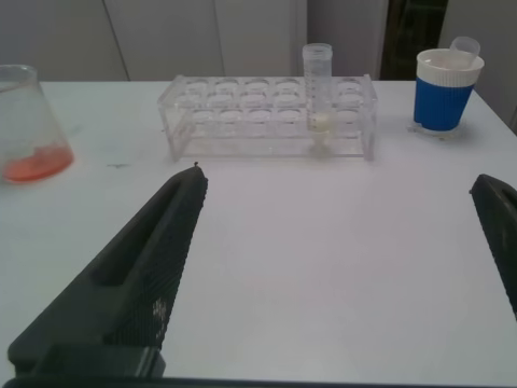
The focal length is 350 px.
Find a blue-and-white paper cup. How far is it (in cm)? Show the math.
Pixel: (445, 85)
Edge pixels: (446, 131), (450, 49)
Apparent size = sqrt((450 - 446)**2 + (131 - 49)**2) = 82 px
Physical size ~ 10.1 cm
Depth = focal length * physical size / apparent size = 350 * 10.1 / 82 = 43.1 cm
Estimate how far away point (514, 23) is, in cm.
134.8
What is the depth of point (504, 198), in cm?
10.5
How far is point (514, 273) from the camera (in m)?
0.096
